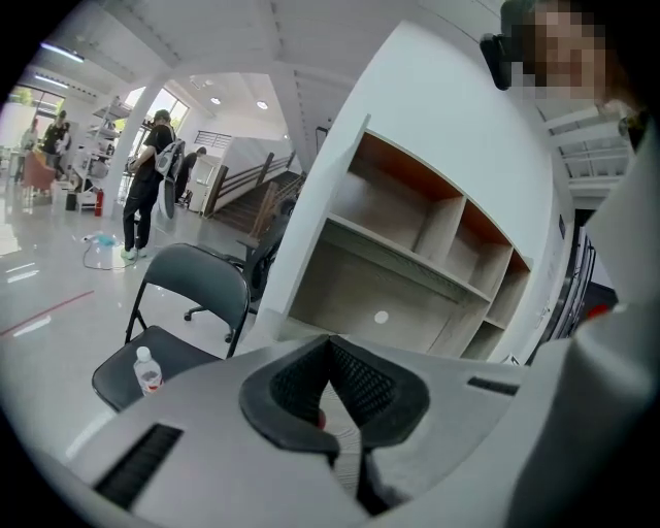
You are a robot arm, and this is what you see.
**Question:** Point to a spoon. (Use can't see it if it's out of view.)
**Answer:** can't see it

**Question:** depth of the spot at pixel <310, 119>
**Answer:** ~225.7 centimetres

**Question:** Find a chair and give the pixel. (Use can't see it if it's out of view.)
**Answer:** <191, 283>

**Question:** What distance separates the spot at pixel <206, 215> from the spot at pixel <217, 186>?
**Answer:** ~73.2 centimetres

